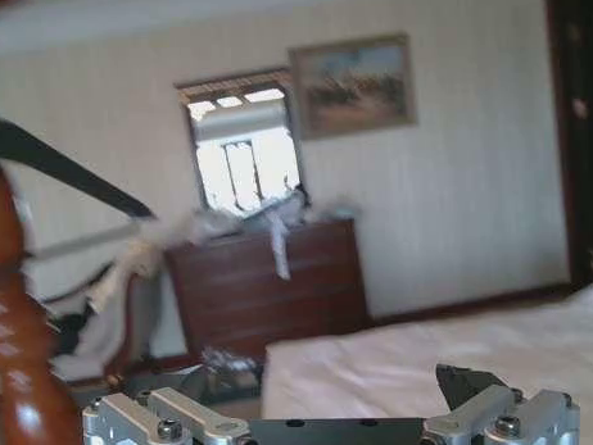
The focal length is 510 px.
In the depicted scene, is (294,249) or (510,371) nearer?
(510,371)

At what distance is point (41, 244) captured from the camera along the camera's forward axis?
345.2 centimetres

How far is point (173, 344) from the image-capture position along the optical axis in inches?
140.37

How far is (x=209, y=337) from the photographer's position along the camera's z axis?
308.7 cm

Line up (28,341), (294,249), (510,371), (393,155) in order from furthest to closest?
(393,155) → (294,249) → (510,371) → (28,341)

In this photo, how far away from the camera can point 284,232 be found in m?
3.050

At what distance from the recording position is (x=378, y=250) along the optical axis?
3625mm

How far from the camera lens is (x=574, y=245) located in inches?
140.77

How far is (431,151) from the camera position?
11.787 ft

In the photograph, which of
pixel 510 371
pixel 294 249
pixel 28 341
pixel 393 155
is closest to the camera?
pixel 28 341

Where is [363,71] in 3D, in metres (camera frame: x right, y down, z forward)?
(0.458, -1.024, 3.513)

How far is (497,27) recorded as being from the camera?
355.2 centimetres

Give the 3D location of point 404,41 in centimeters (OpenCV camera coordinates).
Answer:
(73.6, -122.2, 351.6)

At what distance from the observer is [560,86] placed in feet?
11.457

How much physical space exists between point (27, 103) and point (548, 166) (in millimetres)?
3627

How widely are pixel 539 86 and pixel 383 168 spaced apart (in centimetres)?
123.4

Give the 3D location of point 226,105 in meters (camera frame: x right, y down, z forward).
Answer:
(-0.466, -0.776, 3.438)

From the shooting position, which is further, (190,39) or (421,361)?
(190,39)

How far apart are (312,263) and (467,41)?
1891 mm

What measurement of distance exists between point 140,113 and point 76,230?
91.9cm

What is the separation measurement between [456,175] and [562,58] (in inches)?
40.09

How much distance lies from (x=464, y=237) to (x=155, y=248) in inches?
84.45

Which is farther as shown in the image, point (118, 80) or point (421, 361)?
point (118, 80)
